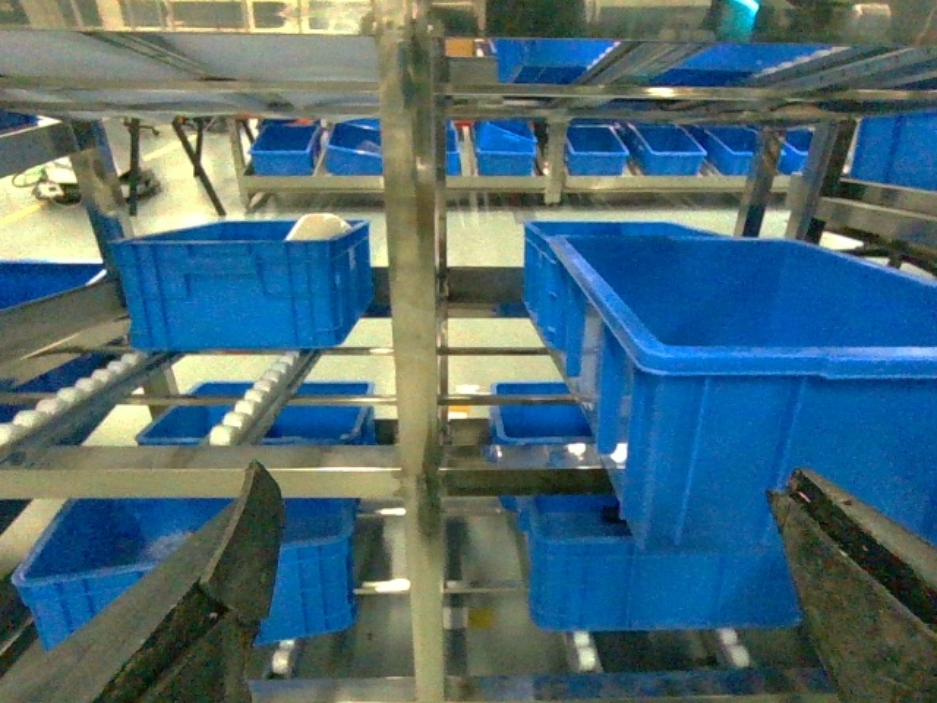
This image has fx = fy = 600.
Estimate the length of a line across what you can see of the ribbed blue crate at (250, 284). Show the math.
True size: about 43.9 cm
Edge pixels: (123, 288), (371, 282)
Size in the image = sqrt((371 - 123)^2 + (288 - 282)^2) = 248 px
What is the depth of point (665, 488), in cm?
43.2
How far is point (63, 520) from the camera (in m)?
0.924
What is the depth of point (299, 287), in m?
0.868
